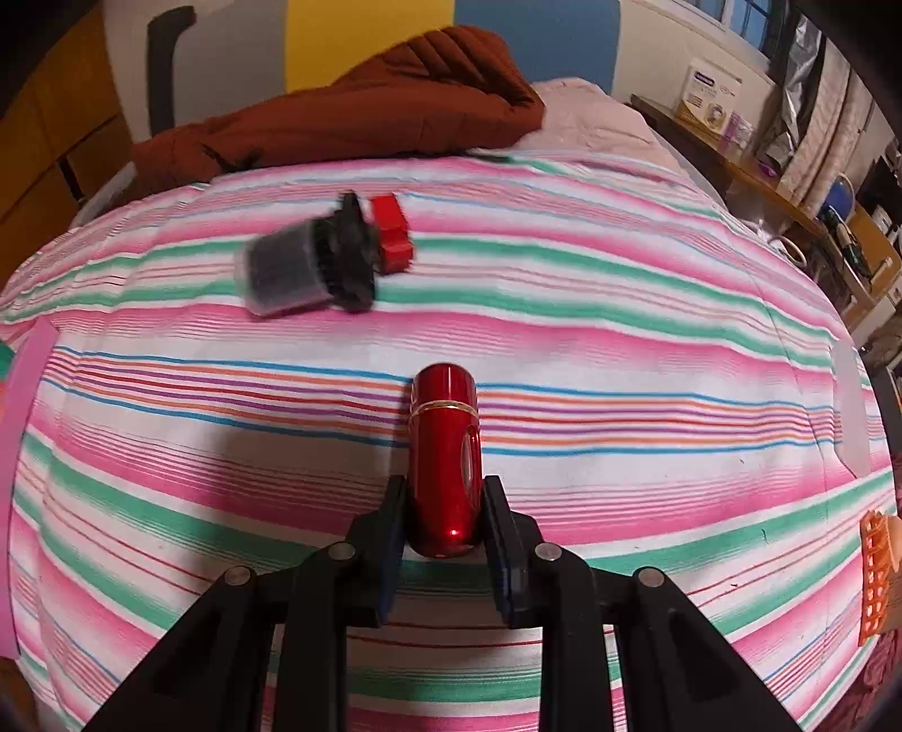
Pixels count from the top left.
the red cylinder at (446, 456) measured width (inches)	0.9
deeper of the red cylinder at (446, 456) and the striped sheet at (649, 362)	striped sheet
